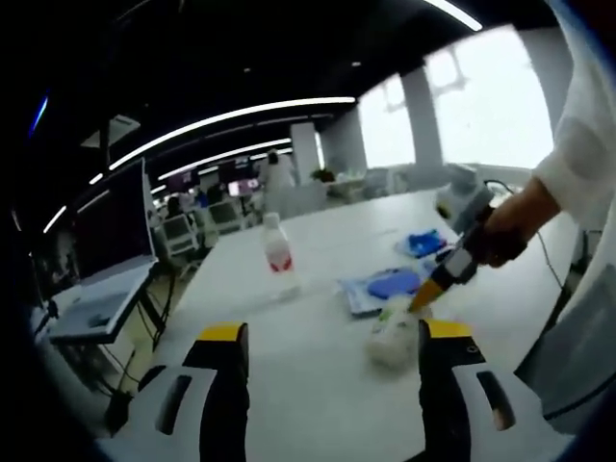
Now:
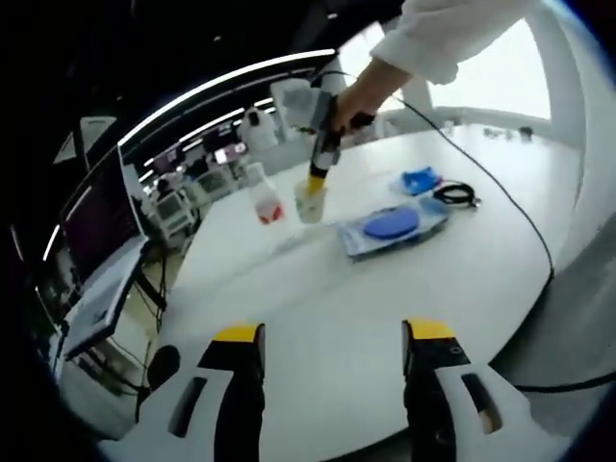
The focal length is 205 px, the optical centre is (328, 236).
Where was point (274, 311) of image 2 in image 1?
[272, 358]
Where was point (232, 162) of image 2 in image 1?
[244, 196]
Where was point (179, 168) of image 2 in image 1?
[191, 191]
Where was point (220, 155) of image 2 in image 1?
[233, 187]
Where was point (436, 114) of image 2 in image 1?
[447, 170]
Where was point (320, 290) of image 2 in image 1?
[321, 341]
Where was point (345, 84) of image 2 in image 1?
[361, 135]
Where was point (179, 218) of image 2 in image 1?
[184, 240]
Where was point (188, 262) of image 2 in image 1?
[190, 290]
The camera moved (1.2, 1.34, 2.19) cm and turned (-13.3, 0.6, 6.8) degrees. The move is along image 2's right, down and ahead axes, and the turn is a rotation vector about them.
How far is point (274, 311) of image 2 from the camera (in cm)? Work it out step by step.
In image 1: (272, 358)
Lens distortion: too large to triangulate
Estimated depth ≈ 27.6 cm
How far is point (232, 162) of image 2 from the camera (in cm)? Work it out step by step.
In image 1: (244, 196)
Lens distortion: too large to triangulate
Estimated depth ≈ 298.5 cm
